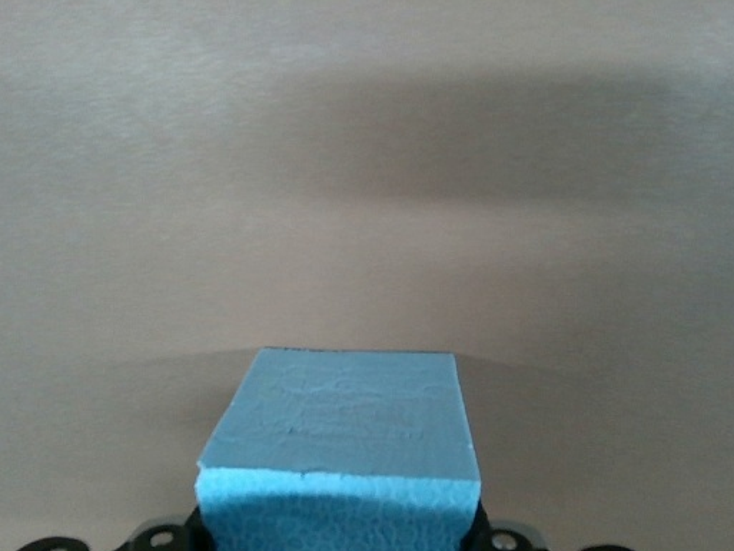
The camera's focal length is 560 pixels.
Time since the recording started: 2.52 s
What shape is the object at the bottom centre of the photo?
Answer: It is a box-like block with flat faces and straight edges.
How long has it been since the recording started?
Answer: 2.52 seconds
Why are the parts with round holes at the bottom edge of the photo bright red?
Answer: They aren't red; those parts are black.
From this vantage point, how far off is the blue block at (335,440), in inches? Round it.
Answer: 5 inches
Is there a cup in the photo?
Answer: No, there isn't.
